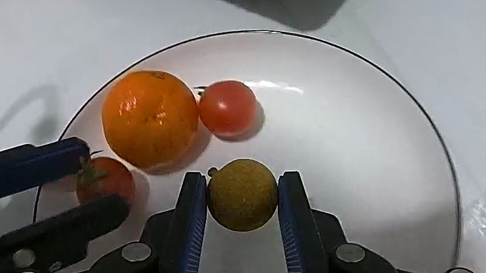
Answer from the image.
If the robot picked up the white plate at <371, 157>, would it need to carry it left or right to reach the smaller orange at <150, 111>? Left.
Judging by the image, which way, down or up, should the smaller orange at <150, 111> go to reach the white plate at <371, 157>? Down.
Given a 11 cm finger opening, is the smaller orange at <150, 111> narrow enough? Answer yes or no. Yes.
